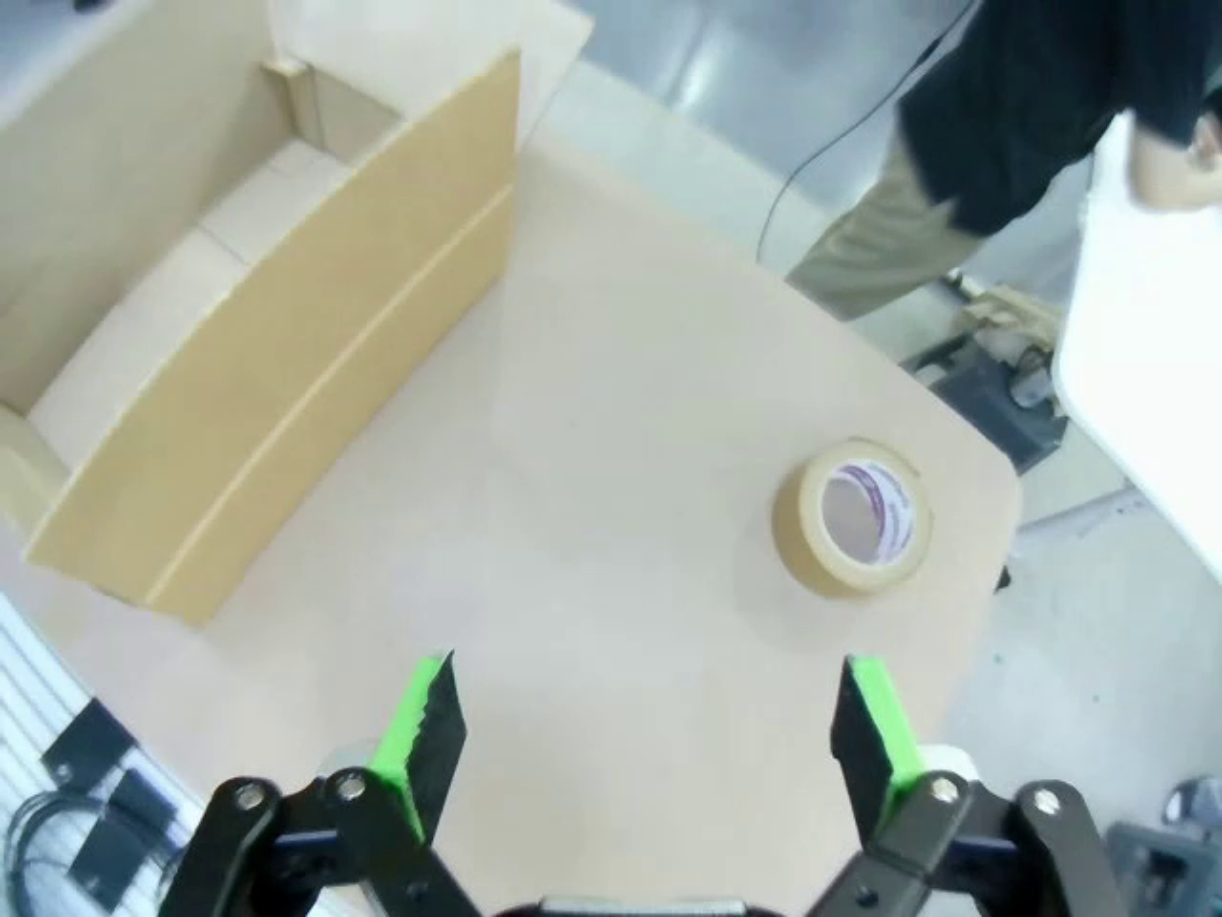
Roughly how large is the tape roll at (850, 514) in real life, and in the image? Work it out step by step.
Actual span: about 10.6 cm
Opposite edges: (819, 456), (885, 588)
Span in pixels = sqrt((885 - 819)^2 + (588 - 456)^2) = 148 px
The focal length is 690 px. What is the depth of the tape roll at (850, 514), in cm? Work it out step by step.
Depth = focal length * actual span / span in pixels = 690 * 10.6 / 148 = 49.4 cm
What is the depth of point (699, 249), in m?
0.56
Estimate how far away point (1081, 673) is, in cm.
152.7
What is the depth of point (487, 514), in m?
0.47
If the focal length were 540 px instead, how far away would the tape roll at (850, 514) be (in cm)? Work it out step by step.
Depth = focal length * actual span / span in pixels = 540 * 10.6 / 148 = 38.7 cm
